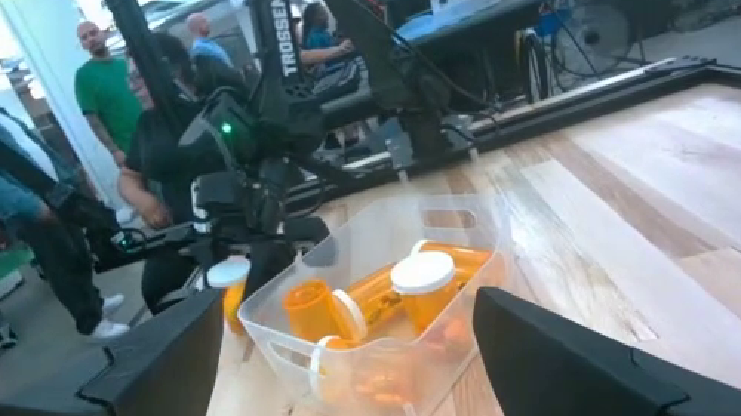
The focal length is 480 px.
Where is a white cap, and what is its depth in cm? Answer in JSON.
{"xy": [423, 273], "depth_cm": 35.5}
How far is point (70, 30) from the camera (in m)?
3.544
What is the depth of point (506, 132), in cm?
70.1
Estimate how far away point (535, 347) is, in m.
0.082
